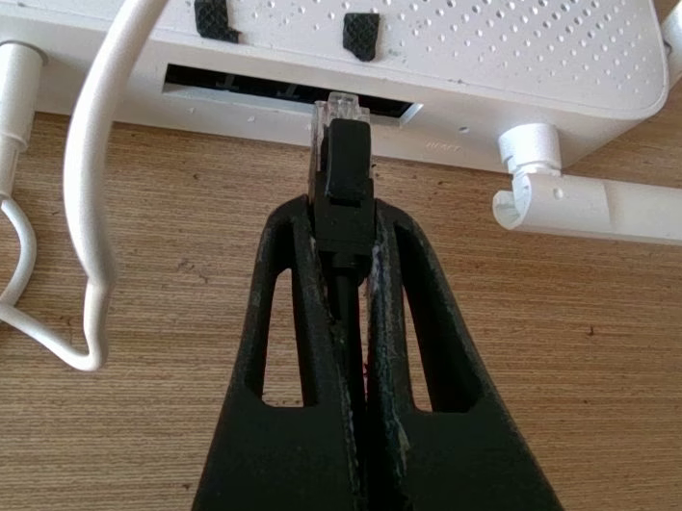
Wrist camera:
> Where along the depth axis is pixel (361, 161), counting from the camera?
Approximately 121 mm.
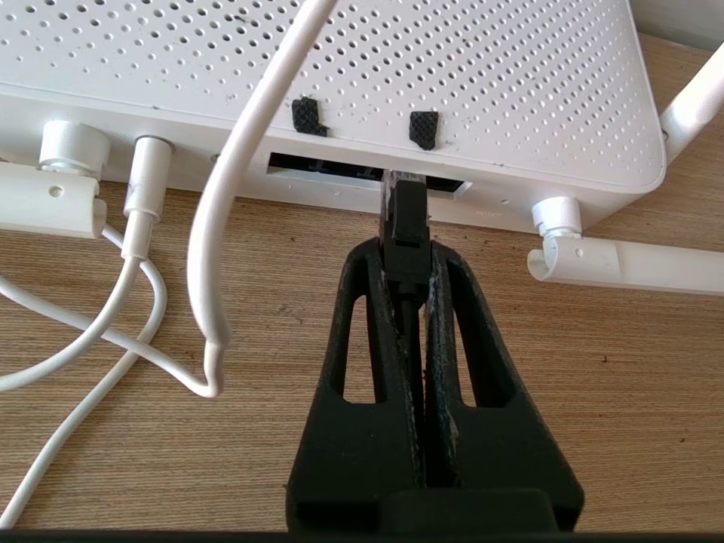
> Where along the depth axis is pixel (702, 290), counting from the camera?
Approximately 170 mm.
